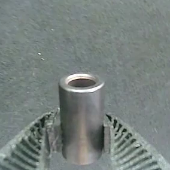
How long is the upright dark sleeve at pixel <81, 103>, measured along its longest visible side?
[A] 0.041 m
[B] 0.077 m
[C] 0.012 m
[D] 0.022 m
A
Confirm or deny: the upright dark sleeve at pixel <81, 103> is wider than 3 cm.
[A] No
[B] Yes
A
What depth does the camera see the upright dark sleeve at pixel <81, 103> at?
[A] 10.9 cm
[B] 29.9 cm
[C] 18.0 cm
A
